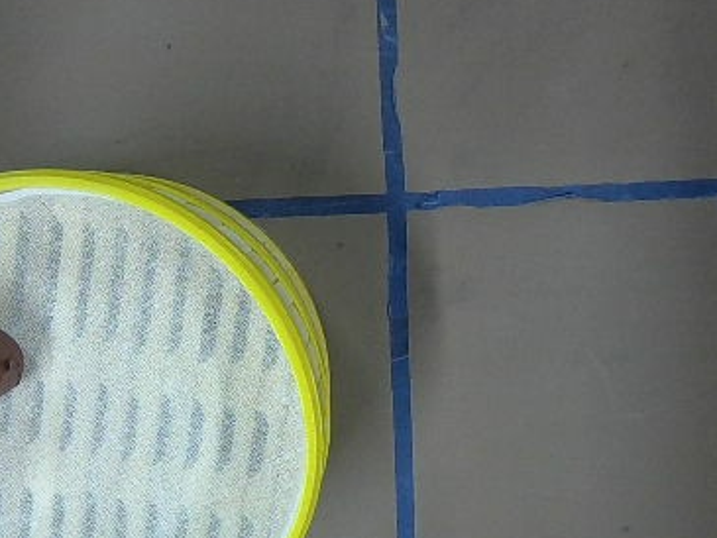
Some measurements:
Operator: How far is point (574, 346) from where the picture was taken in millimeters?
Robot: The camera is 495 millimeters from point (574, 346).
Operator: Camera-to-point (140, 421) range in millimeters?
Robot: I'd estimate 411 millimeters.
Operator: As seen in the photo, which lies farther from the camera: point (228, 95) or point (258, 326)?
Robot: Point (228, 95) is more distant.
